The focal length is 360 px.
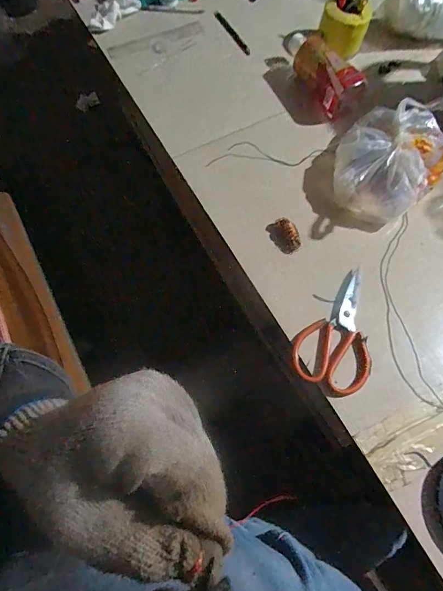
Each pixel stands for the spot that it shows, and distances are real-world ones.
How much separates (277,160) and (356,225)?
0.180 m

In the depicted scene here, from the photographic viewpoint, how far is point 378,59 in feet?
2.614

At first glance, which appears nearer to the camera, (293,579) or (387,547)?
(293,579)

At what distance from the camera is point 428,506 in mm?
430

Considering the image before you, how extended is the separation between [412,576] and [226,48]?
1070 mm

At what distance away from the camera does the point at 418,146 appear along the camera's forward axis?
0.575m

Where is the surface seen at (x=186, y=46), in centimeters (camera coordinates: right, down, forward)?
(-7.3, -49.7, 78.7)

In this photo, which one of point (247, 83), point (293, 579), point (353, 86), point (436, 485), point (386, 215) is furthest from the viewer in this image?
point (247, 83)

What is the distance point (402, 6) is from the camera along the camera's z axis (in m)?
0.746

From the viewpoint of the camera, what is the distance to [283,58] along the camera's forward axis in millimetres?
756

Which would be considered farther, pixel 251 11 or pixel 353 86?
pixel 251 11

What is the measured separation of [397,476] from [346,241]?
0.351 meters

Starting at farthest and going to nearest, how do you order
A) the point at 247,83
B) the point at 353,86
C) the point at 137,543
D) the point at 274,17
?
the point at 274,17, the point at 247,83, the point at 353,86, the point at 137,543

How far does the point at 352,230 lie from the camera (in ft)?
2.001

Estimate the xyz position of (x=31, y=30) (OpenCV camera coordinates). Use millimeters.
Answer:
(-677, -924, 1350)

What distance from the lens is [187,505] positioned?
0.125m

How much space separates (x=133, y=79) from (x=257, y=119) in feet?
0.847

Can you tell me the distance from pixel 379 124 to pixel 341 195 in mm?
159

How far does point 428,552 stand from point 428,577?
29.9 centimetres

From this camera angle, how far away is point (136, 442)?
0.133 metres

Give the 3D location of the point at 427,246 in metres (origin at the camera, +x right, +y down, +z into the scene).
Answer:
(0.324, -0.071, 0.596)

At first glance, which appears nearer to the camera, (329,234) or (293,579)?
(293,579)

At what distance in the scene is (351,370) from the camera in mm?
506
